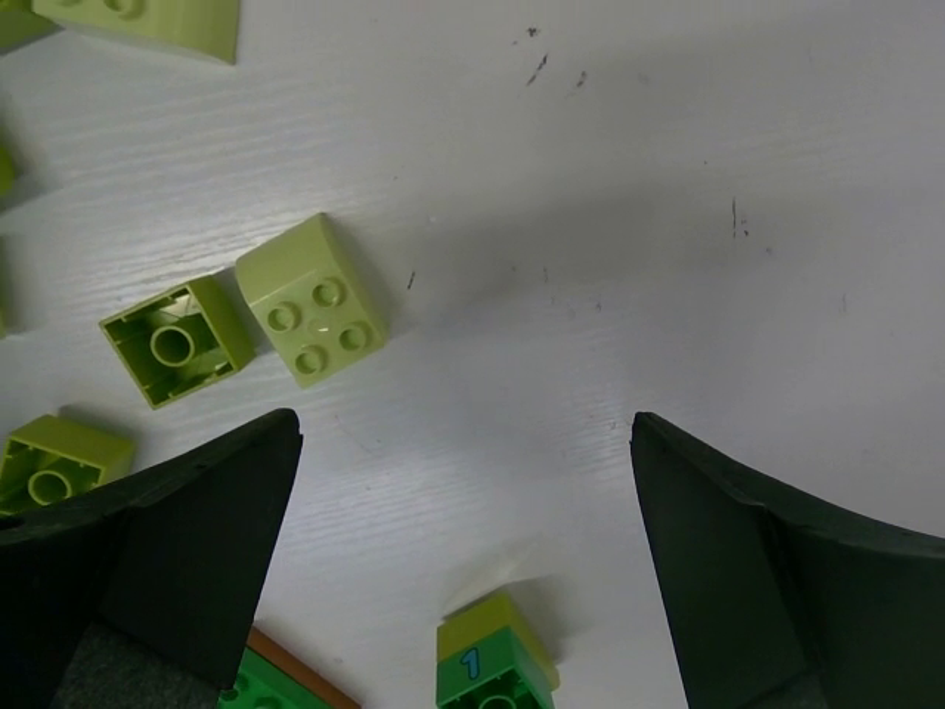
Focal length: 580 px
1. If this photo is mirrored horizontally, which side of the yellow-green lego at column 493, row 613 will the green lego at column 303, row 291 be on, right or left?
right
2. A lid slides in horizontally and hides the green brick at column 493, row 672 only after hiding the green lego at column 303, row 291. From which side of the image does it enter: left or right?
left
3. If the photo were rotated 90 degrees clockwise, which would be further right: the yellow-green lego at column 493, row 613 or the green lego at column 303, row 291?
the green lego
